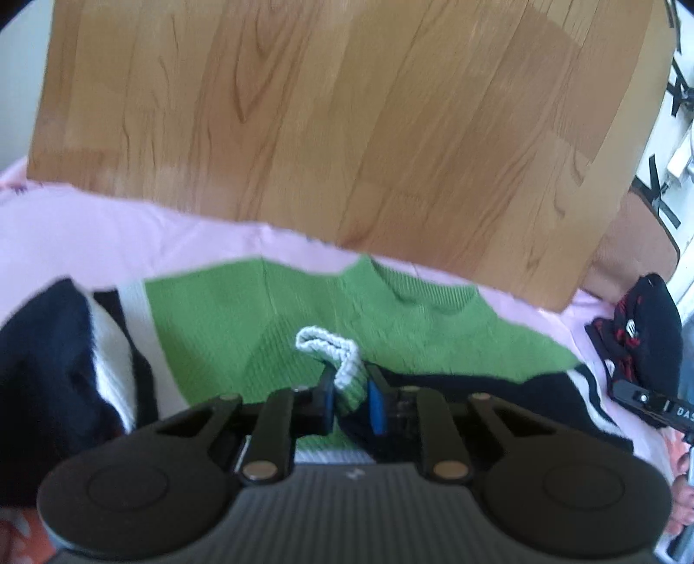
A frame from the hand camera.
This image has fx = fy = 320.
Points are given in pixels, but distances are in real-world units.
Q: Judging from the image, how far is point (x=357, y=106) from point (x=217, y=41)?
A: About 14.5 centimetres.
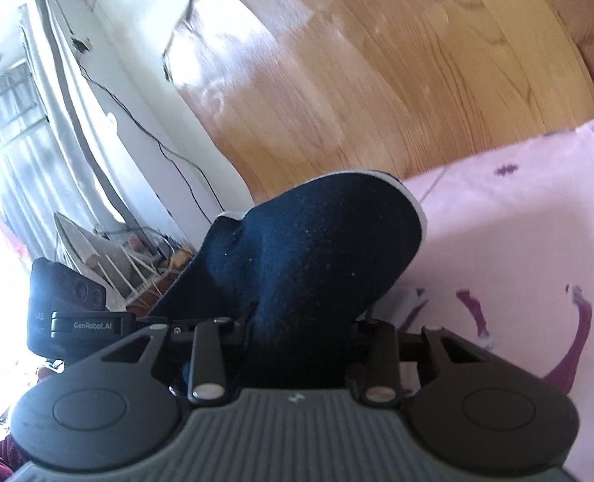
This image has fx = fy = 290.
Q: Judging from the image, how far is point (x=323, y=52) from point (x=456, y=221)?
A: About 35.1 centimetres.
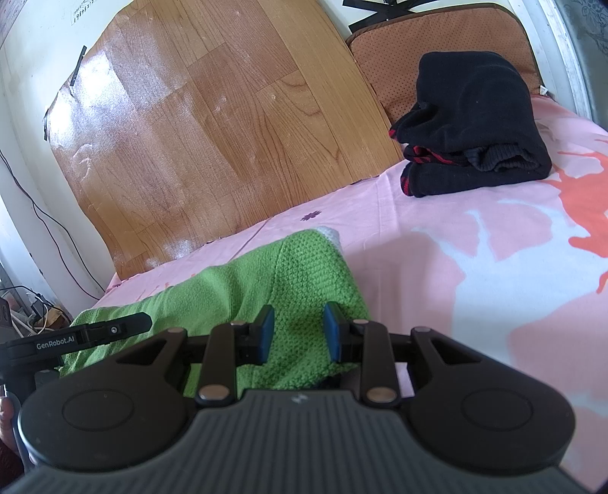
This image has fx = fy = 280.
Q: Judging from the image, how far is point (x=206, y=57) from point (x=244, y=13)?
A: About 10.6 centimetres.
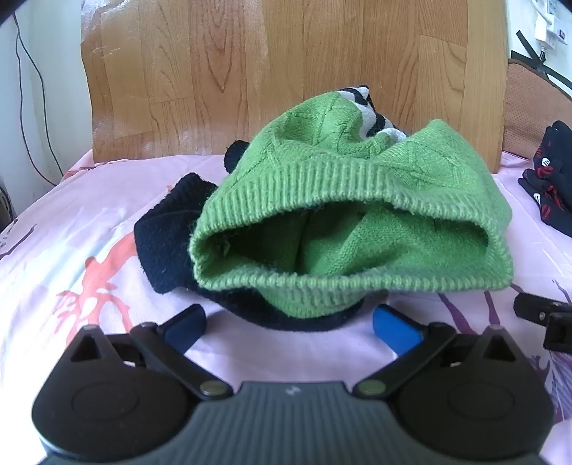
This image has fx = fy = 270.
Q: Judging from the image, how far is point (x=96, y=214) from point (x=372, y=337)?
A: About 31.1 centimetres.
